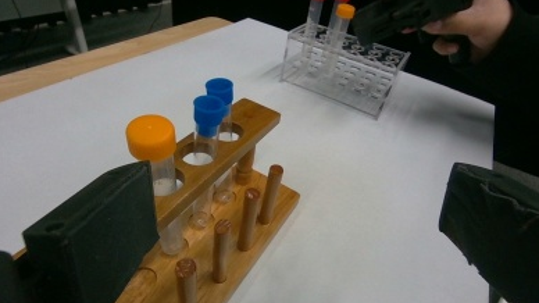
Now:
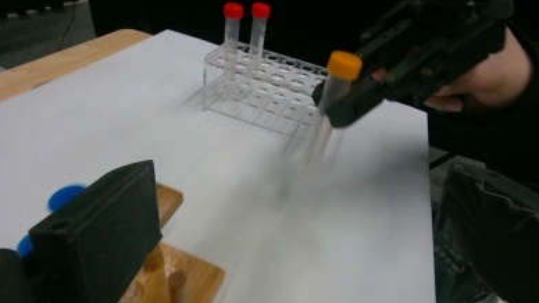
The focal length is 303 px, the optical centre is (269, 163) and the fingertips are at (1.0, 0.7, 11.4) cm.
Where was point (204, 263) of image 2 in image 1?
[283, 186]
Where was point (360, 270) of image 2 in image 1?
[419, 214]
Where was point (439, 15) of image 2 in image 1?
out of view
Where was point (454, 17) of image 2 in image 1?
out of view
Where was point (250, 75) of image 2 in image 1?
[328, 50]
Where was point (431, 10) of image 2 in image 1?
out of view
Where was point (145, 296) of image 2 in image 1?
[236, 201]
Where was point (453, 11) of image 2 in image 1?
out of view
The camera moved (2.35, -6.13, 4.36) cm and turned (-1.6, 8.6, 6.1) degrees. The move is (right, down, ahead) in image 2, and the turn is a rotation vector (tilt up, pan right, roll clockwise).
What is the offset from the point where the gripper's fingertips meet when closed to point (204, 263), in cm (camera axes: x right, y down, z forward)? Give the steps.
In image 1: (283, 186)
Lens distortion: small
With the camera's turn undone = (283, 186) rotated by (1.6, -8.6, -6.1) degrees = (239, 178)
Disparity in y = 178 - 263 = -85 px
Pixels from centre = 178 - 163 = 15 px
Depth = (focal length × move down - pixels from centre × move ahead) / disparity = (303 × (-6.13) - 15 × 4.36) / (-85) = (-1857.39 - 65.4) / (-85) = -1922.79 / (-85) = 22.6 cm
Right of the camera = (x - centre x) × depth / focal length = (204 - 269) × 22.6 / 303 = -4.8 cm
Down from the camera = (y - centre y) × depth / focal length = (263 - 163) × 22.6 / 303 = 7.5 cm
Offset = (right, down, depth) - fingertips = (-4.8, 7.5, 22.6) - (1.0, 0.7, 11.4) = (-5.8, 6.8, 11.2) cm
Would closing now pinch that exact spot? no
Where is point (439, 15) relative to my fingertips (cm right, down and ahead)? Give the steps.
In image 1: out of view, so can't triangulate
Depth by eye ≈ 21.0 cm
Right of the camera = (x - centre x) × depth / focal length = (439 - 269) × 21.0 / 303 = 11.8 cm
Down from the camera = (y - centre y) × depth / focal length = (15 - 163) × 21.0 / 303 = -10.3 cm
Offset = (right, down, depth) - fingertips = (11.8, -10.3, 21.0) - (1.0, 0.7, 11.4) = (10.8, -11.0, 9.6) cm
Would closing now pinch that exact spot? no
